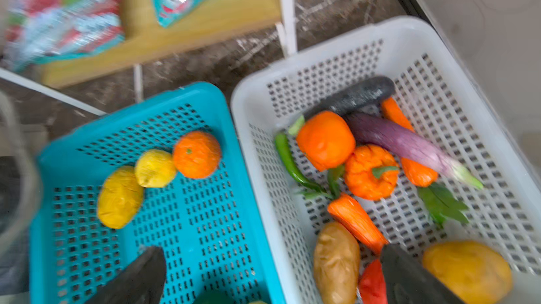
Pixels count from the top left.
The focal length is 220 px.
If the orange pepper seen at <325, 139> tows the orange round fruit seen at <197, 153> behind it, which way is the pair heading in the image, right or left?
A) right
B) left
A)

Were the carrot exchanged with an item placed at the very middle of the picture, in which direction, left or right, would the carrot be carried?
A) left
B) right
A)

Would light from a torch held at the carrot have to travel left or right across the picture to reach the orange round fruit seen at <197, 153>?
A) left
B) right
A)

